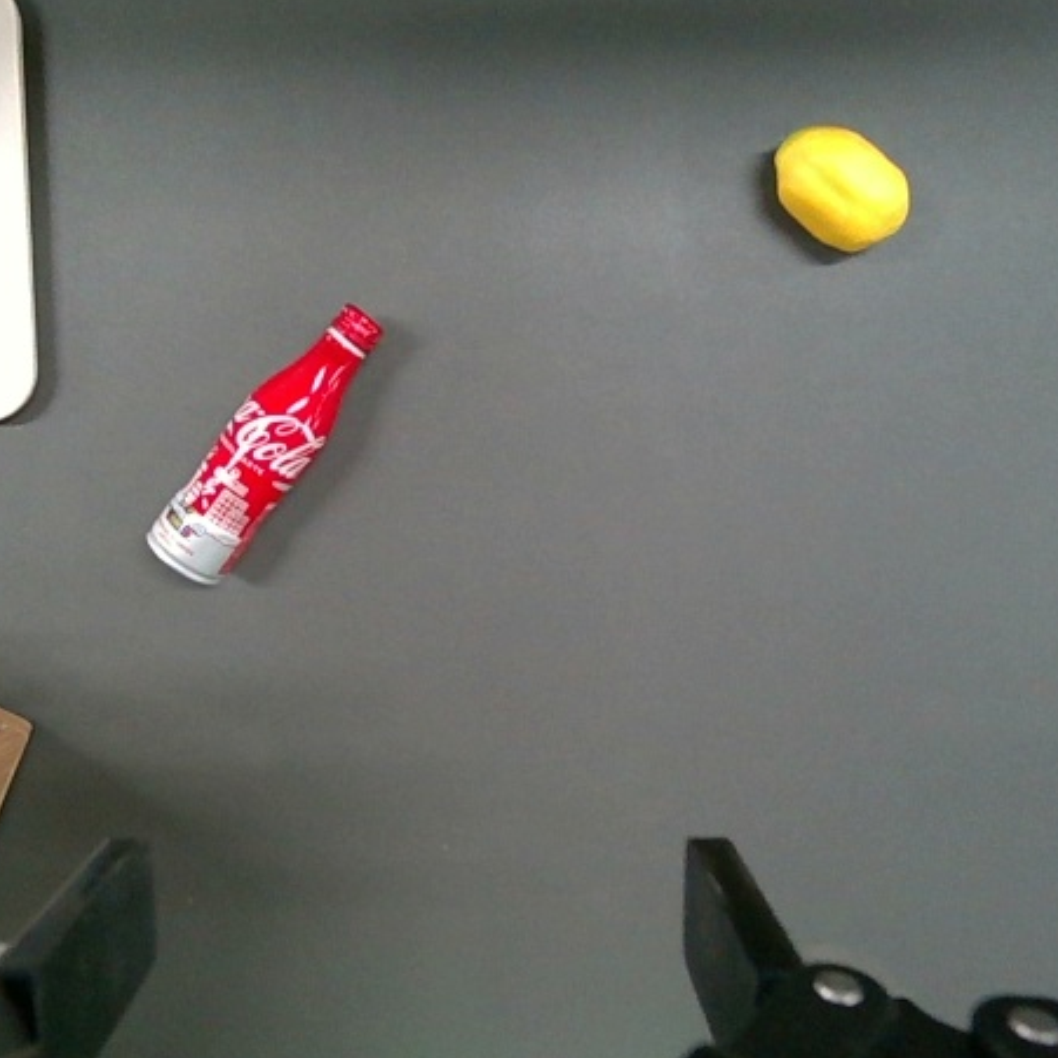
Query: What gripper opening do I need for the bottle near (275, 432)? Answer in a sentence.
Result: The bottle near (275, 432) measures 1.9 inches across.
Query: How long is the bottle near (275, 432), measured along its longest visible side? Answer in a sentence.
Result: The span of the bottle near (275, 432) along its longest direction is 7.3 inches.
Query: Give me the depth of the bottle near (275, 432). Answer in a sentence.
Result: As far as I can tell, the bottle near (275, 432) is 20.1 inches from the camera.
